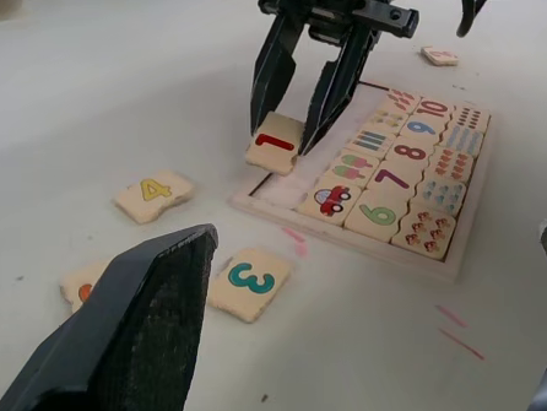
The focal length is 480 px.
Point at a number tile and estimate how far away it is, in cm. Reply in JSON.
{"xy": [274, 149], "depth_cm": 27.3}
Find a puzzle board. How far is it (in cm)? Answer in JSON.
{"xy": [377, 124], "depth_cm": 35.0}
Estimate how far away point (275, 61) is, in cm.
28.5
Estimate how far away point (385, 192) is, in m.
0.283
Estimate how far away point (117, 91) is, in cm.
35.0
